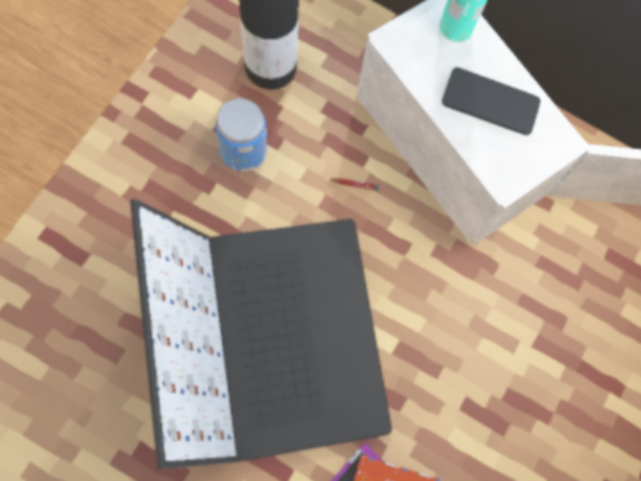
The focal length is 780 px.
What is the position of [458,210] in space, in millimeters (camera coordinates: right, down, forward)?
(221, -48, 1244)

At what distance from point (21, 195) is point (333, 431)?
1362 mm

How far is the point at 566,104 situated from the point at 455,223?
711mm

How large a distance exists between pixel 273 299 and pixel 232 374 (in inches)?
5.09

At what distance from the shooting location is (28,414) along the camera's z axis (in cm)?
116.8

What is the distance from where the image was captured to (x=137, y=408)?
3.859 ft

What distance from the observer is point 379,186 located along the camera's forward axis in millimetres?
1290

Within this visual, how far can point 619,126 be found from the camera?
1781mm

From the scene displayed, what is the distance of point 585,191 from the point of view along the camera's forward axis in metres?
1.27

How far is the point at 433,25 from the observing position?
3.890 ft

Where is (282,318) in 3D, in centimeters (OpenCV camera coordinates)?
(-5.8, 12.1, 121.3)

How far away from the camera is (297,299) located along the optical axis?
1223mm

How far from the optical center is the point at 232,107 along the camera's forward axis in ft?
3.93

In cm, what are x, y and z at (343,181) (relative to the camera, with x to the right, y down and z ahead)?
(3.9, -9.7, 128.9)

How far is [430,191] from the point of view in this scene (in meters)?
1.30
